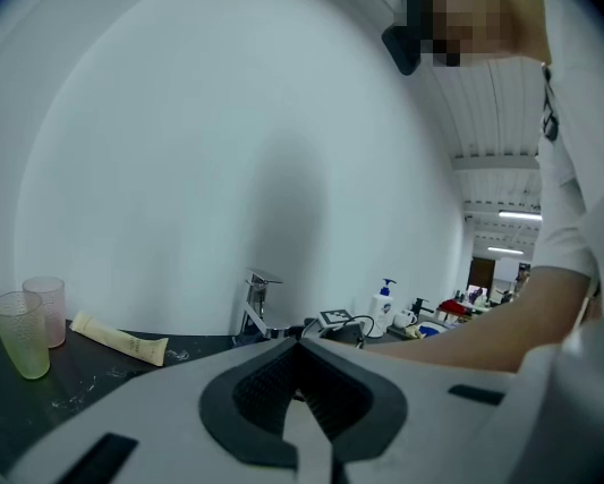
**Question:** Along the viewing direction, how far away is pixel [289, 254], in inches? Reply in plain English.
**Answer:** I'd say 18.0 inches.

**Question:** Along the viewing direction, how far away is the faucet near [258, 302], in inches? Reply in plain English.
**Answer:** I'd say 12.6 inches.

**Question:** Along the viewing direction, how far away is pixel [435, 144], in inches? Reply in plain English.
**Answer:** I'd say 50.2 inches.

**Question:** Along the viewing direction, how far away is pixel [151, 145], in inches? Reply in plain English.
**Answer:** I'd say 9.7 inches.

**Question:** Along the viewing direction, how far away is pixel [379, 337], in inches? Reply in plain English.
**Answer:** I'd say 20.0 inches.

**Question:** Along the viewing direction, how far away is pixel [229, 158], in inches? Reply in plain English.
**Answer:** I'd say 13.6 inches.

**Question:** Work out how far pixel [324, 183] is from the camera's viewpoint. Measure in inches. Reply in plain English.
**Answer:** It's 20.1 inches away.

